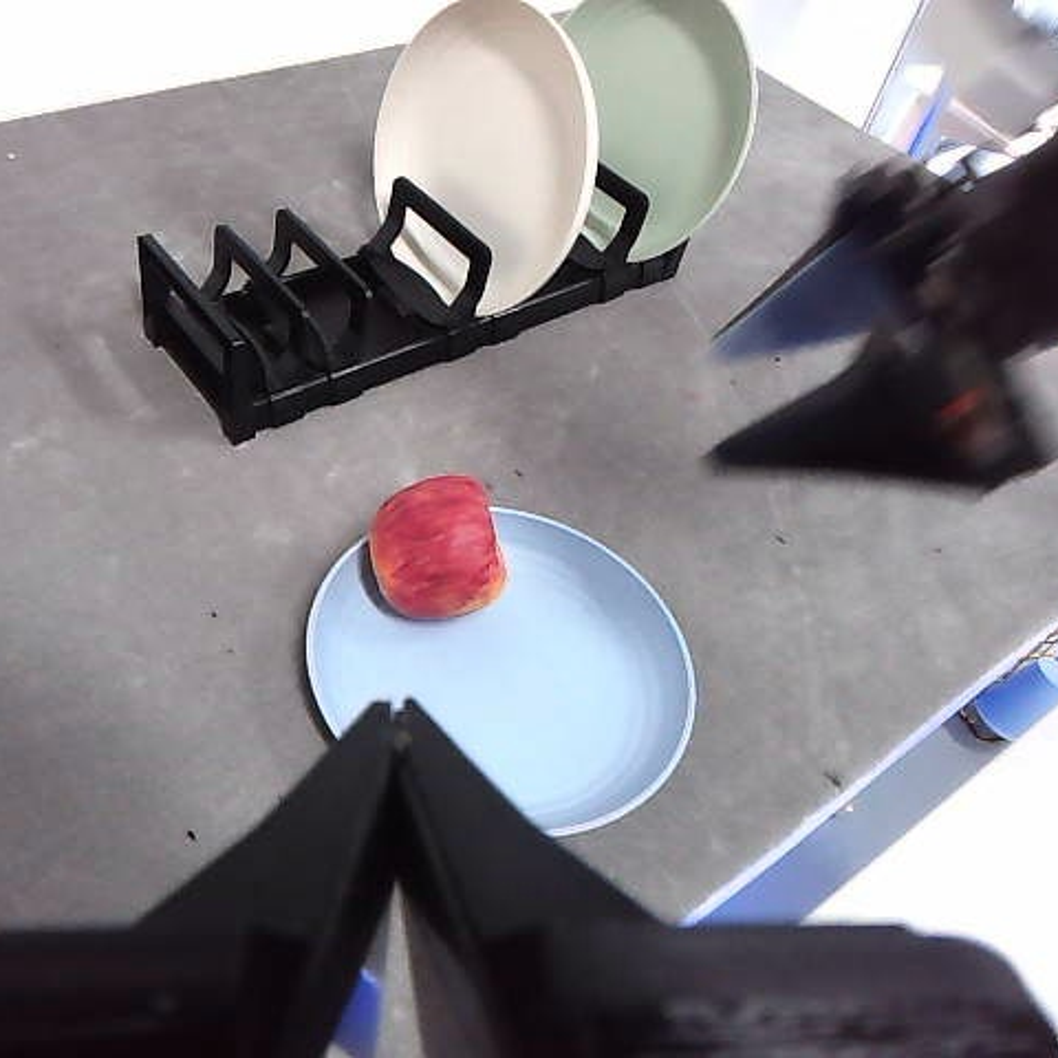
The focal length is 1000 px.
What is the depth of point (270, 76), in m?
0.921
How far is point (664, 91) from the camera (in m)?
0.710
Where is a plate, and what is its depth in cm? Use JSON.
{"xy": [554, 684], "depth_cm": 51.8}
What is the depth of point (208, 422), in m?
0.622
